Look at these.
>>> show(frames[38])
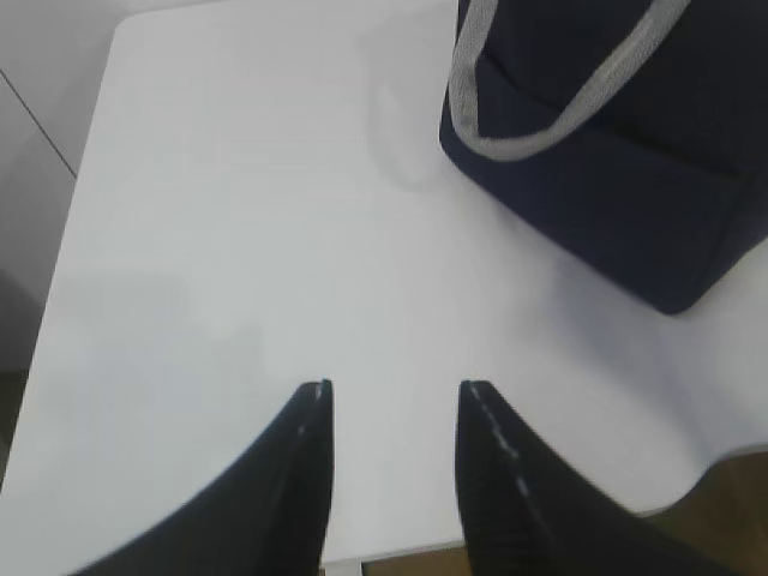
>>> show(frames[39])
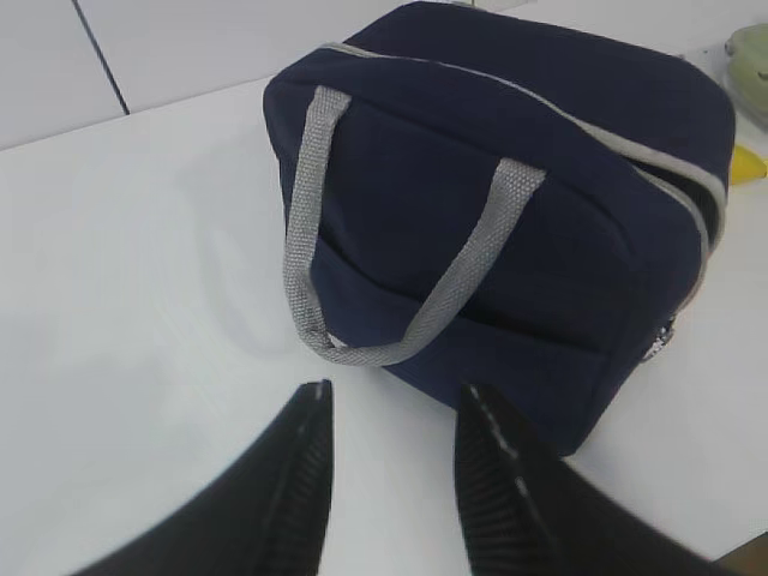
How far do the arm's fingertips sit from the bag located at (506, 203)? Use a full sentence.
The Euclidean distance from the gripper fingertips to the bag located at (506, 203) is 12.4cm.
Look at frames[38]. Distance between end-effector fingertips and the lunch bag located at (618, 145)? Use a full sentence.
The lunch bag located at (618, 145) lies roughly 25.1cm from the fingertips.
